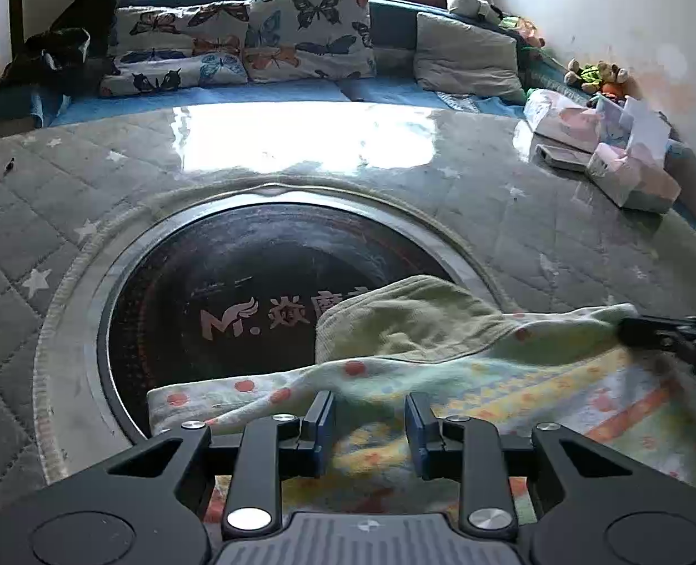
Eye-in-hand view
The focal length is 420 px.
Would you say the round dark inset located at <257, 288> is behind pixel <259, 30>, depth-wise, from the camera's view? No
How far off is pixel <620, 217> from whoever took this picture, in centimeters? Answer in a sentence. The z-distance from the camera to pixel <620, 217> is 43.1 cm.
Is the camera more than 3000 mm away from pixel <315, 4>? No
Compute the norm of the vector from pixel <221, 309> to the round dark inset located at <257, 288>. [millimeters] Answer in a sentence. The real-world distance between pixel <221, 309> and the round dark inset located at <257, 288> is approximately 27 mm.
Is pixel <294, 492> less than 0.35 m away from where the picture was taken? Yes
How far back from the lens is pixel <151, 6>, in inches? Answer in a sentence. Relative to the camera, pixel <151, 6> sits at a depth of 52.3 in.
